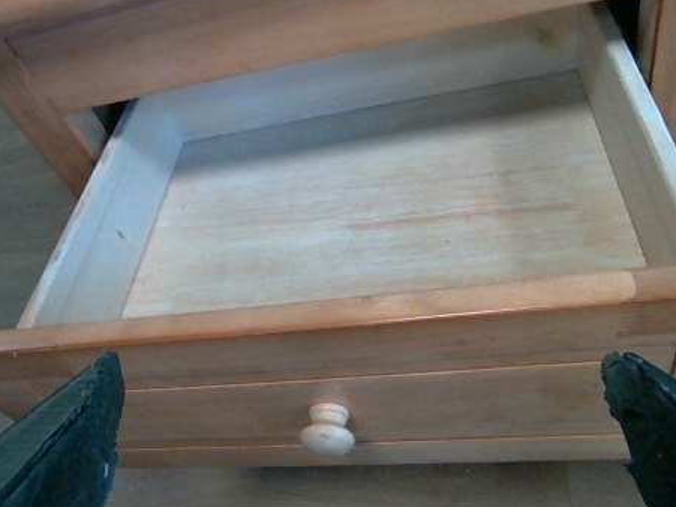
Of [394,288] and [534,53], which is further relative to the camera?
[534,53]

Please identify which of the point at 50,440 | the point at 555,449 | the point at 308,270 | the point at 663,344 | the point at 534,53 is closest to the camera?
the point at 50,440

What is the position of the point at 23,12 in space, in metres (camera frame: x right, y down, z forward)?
(-0.181, -0.139, 0.329)

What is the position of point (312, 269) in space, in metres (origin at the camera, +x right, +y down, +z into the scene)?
(-0.017, 0.010, 0.395)

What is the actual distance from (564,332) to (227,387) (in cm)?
14.9

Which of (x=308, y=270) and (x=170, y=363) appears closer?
(x=170, y=363)

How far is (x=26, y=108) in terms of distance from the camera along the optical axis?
397mm

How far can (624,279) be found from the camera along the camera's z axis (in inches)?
8.51

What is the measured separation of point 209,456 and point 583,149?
0.307 m

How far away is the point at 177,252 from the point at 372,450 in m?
0.209

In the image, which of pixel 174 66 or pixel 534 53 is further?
pixel 534 53

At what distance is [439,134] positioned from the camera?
44.6 cm

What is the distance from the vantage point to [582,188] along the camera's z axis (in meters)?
0.379

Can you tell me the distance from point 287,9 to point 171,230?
0.197 meters

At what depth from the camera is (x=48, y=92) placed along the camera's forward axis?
1.265 feet

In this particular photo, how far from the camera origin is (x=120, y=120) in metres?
0.440

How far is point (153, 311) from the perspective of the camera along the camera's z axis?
1.323 ft

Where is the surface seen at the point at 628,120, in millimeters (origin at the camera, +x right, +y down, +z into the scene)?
(161, -74, 335)

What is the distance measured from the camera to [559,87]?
0.444m

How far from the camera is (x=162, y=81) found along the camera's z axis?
374 millimetres

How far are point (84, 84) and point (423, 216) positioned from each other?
0.239 m

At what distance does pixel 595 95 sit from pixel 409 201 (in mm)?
141

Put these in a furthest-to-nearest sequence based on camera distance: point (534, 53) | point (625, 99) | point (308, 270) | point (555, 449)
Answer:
point (534, 53), point (308, 270), point (625, 99), point (555, 449)
